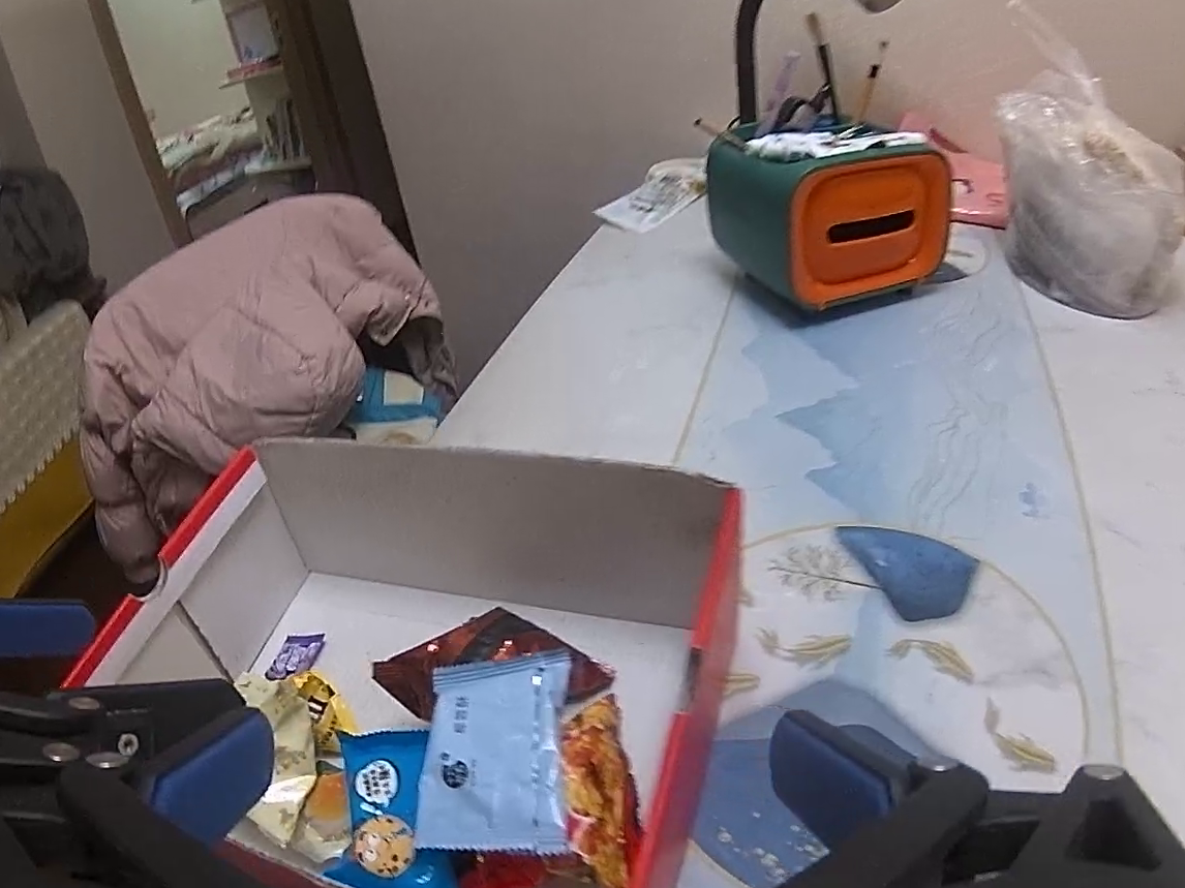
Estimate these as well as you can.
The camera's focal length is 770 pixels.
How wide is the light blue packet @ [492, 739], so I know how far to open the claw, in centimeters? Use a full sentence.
The width of the light blue packet @ [492, 739] is 5.2 cm.
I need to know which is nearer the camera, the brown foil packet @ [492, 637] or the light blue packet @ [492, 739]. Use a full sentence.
Looking at the brown foil packet @ [492, 637] and the light blue packet @ [492, 739], what sits nearer the lens is the light blue packet.
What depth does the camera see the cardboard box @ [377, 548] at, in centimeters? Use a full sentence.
The camera sees the cardboard box @ [377, 548] at a depth of 44.8 cm.
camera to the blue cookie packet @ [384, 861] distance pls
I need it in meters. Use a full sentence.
The blue cookie packet @ [384, 861] lies at roughly 0.283 m from the camera.
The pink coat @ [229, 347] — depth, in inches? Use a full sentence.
The z-distance from the camera to the pink coat @ [229, 347] is 36.6 in.
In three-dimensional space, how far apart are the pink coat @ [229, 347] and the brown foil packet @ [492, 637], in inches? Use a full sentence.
The distance separating the pink coat @ [229, 347] and the brown foil packet @ [492, 637] is roughly 29.5 in.
